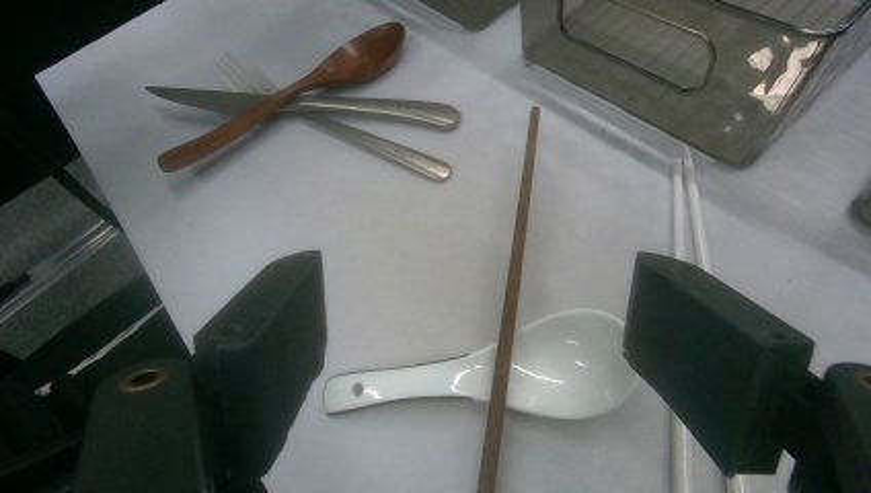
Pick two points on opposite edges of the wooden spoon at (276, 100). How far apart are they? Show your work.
True span: about 17.7 cm
Endpoints: (159, 159), (404, 37)
Span in pixels = sqrt((404 - 159)^2 + (159 - 37)^2) = 274 px
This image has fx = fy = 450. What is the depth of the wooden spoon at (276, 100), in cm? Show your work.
Depth = focal length * true span / span in pixels = 450 * 17.7 / 274 = 29.1 cm
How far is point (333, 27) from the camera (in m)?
0.344
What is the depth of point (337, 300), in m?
0.229
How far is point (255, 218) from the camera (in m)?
0.266
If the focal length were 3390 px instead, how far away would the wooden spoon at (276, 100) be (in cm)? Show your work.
Depth = focal length * true span / span in pixels = 3390 * 17.7 / 274 = 219.0 cm
